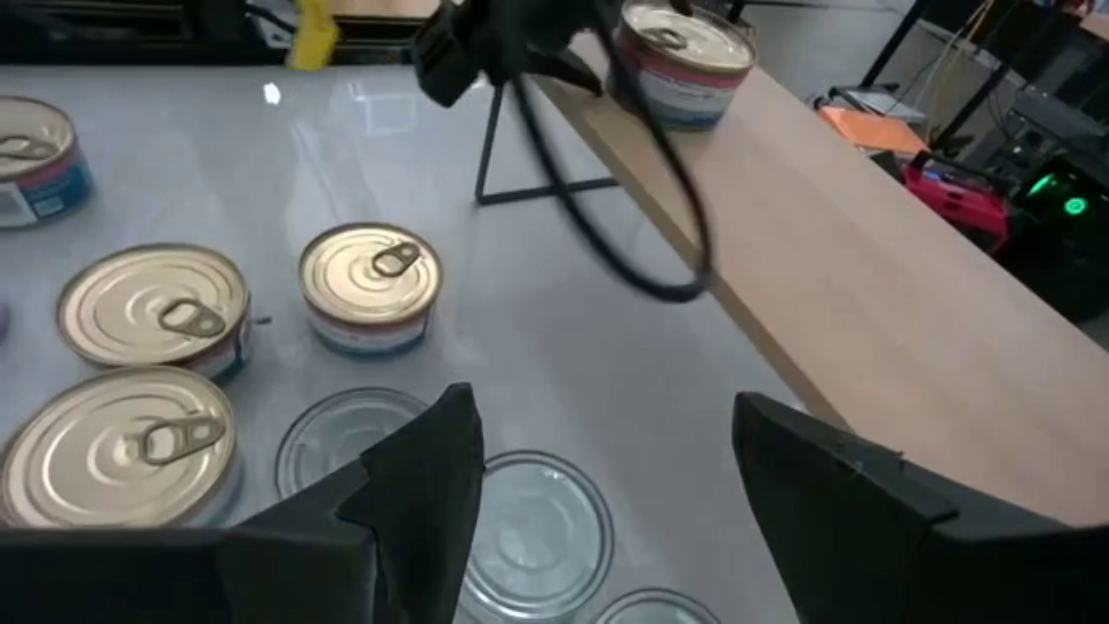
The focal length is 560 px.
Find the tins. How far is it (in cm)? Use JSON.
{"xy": [369, 285], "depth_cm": 34.5}
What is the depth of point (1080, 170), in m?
2.074
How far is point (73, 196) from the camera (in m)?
0.364
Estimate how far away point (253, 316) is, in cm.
35.6
